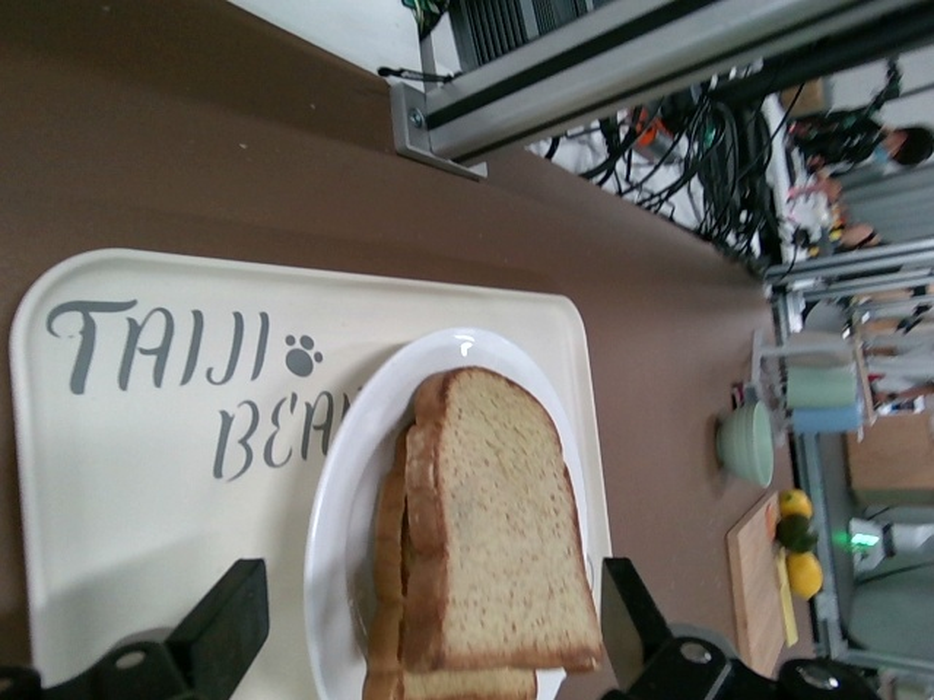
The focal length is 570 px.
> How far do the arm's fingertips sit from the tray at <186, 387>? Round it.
12 cm
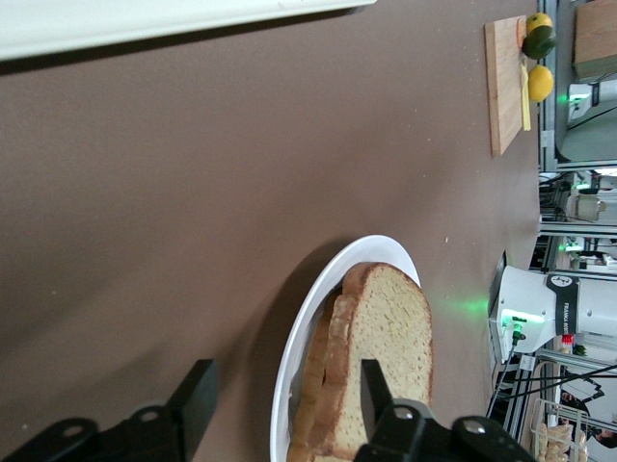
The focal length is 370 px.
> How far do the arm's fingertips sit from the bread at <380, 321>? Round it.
12 cm
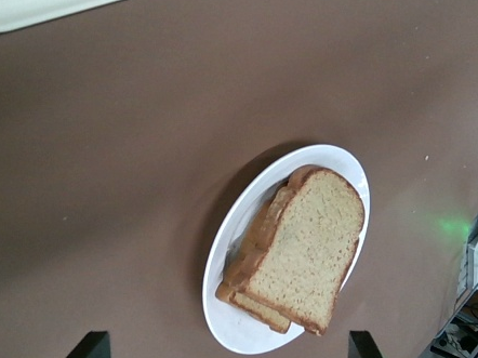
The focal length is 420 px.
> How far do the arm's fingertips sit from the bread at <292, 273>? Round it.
21 cm
